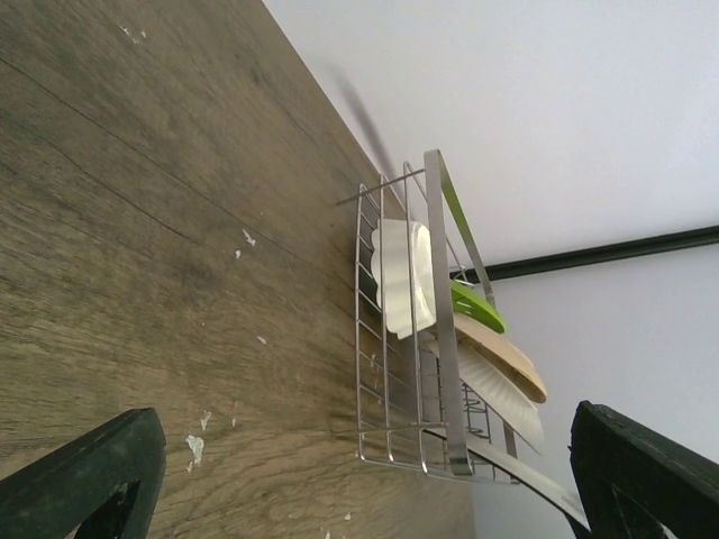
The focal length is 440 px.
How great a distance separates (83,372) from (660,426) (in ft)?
3.12

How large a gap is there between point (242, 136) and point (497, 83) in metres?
0.32

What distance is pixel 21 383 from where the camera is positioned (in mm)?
156

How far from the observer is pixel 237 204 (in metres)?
0.30

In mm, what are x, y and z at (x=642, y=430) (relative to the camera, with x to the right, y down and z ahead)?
(49, 27, 76)

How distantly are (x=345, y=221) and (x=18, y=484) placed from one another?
0.43 m

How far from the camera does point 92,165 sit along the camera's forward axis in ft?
0.65

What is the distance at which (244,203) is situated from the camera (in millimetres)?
308

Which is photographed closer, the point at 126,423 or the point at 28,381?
the point at 126,423

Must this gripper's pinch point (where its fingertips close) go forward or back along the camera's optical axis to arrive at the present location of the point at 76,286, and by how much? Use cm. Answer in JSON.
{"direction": "forward", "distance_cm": 8.7}

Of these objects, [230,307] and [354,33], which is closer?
[230,307]

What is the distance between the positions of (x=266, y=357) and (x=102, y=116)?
172mm

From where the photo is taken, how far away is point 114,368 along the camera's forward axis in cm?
19.1

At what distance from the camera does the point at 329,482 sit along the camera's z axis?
0.35 meters

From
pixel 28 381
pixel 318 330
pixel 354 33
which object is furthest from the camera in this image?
pixel 354 33

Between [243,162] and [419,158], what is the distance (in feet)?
1.19

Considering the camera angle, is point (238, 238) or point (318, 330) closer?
point (238, 238)

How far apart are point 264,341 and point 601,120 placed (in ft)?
1.70

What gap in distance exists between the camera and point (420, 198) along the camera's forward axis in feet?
2.40

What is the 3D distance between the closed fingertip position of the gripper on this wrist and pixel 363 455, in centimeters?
35.0

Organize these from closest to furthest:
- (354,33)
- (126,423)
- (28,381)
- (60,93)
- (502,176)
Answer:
(126,423)
(28,381)
(60,93)
(354,33)
(502,176)

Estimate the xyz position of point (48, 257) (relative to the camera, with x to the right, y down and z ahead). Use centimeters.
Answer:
(-12.5, -0.6, 17.3)

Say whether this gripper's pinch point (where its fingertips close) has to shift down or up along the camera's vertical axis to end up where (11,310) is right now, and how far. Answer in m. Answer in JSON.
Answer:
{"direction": "up", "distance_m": 0.021}

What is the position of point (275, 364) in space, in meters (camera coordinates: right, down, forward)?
(-0.062, 0.064, 0.309)

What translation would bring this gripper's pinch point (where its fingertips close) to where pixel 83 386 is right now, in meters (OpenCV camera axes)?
(-0.115, 0.011, 0.082)

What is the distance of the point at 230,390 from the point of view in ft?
0.85

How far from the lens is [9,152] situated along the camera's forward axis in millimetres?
166
